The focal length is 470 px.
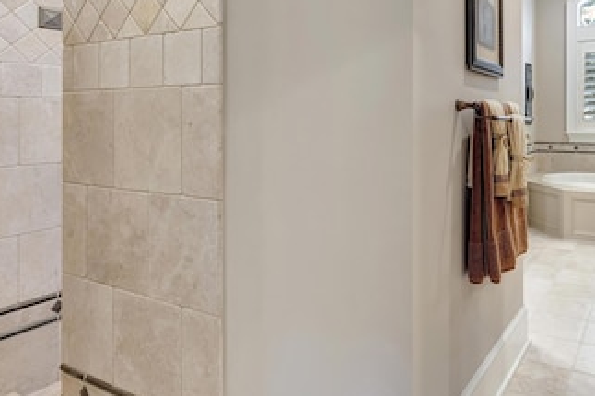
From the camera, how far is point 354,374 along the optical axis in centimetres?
151

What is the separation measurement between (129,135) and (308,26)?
655 mm

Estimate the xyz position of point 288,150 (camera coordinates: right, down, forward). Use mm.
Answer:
(-17, -144, 1395)

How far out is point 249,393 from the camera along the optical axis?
1.50 meters

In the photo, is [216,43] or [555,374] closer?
[216,43]

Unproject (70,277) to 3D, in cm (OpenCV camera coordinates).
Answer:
(-73, 24, 187)

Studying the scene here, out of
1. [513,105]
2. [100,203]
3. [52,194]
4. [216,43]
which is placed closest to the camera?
[216,43]

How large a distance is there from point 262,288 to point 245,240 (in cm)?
15

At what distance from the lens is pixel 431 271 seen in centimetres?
159

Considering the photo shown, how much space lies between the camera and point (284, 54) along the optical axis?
1.35 meters

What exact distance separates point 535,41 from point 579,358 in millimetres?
4507

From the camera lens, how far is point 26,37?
2.51m

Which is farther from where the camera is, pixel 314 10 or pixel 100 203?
pixel 100 203

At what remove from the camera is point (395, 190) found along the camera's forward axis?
4.63ft

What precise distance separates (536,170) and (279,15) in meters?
5.53

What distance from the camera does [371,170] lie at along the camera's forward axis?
1409mm

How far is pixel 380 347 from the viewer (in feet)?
4.89

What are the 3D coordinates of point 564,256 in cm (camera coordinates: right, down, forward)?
(251, 57, 416)

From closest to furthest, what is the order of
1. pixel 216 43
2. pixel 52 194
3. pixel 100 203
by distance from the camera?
1. pixel 216 43
2. pixel 100 203
3. pixel 52 194

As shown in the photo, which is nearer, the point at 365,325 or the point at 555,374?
the point at 365,325

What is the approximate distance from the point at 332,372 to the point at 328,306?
0.20m

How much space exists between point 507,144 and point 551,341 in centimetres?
148

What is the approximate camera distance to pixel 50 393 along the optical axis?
2.74m
